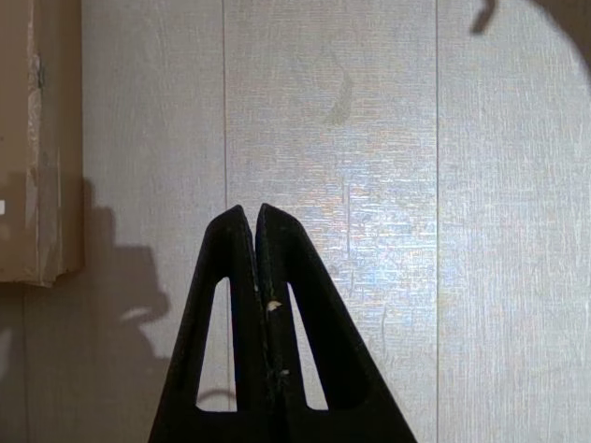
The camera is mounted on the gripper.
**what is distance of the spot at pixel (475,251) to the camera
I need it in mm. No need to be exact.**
628 mm

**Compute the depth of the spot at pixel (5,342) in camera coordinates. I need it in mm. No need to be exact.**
574 mm

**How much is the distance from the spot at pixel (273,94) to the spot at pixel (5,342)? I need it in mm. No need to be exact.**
368 mm

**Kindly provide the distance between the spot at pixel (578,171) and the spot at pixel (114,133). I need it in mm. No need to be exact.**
457 mm

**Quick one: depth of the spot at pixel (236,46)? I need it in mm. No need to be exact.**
593 mm

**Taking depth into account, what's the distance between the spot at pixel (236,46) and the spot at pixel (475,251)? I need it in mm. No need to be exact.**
310 mm

